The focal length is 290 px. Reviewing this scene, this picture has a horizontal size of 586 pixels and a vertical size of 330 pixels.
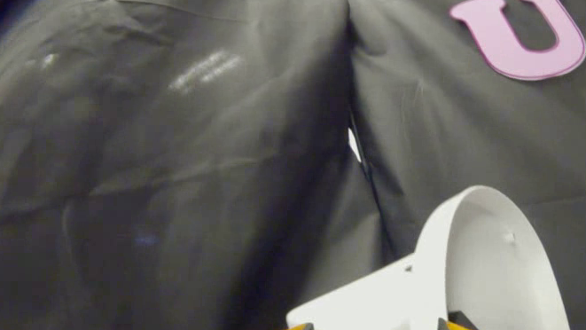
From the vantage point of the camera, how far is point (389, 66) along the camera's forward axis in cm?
71.1

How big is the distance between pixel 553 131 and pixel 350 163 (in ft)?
1.574

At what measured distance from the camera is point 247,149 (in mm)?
477

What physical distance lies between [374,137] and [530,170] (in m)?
0.383

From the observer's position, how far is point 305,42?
25.27 inches

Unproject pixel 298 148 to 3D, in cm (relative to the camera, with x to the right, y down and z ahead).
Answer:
(0.9, -3.5, 54.9)

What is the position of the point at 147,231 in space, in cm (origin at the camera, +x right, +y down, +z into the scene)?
(-20.8, 9.0, 35.8)

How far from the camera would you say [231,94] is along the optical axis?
1.630 feet

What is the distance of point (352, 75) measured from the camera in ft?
2.458

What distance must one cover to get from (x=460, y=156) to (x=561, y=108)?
28.5 cm

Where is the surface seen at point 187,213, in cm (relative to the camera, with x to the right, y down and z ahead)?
(-15.4, 7.0, 39.4)

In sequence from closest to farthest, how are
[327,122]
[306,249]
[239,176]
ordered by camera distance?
[239,176] → [306,249] → [327,122]

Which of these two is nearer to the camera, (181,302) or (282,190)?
(181,302)

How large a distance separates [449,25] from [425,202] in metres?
0.550

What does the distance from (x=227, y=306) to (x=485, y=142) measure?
63.4 cm

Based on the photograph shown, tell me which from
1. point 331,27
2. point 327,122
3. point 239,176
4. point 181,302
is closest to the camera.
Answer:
point 181,302

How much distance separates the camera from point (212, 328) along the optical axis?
0.347 m

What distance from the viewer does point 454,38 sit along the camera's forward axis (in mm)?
601

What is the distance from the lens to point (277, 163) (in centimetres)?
50.8

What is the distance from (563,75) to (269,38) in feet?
2.179

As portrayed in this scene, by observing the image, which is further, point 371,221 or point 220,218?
point 371,221

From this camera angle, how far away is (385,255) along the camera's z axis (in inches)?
23.93

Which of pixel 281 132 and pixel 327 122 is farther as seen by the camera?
pixel 327 122
